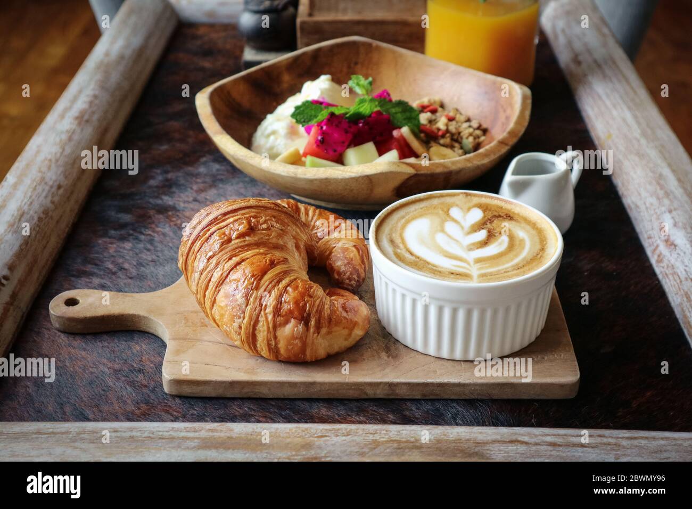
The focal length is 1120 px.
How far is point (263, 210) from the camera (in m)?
0.66
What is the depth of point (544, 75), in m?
0.97
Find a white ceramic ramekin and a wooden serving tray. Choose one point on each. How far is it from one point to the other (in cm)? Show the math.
White ceramic ramekin: at (462, 305), depth ≈ 61.4 cm
Wooden serving tray: at (323, 377), depth ≈ 62.1 cm
Difference across the image ≈ 8.6 cm
Depth difference = 62.1 − 61.4 = 0.7 cm
Straight-line distance = √(difference across the image² + depth difference²) = √(8.6² + 0.7²) = 8.6 cm
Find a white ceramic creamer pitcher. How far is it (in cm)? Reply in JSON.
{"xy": [544, 184], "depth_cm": 71.9}
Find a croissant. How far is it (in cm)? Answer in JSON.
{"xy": [276, 278], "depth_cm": 62.4}
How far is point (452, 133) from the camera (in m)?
0.81
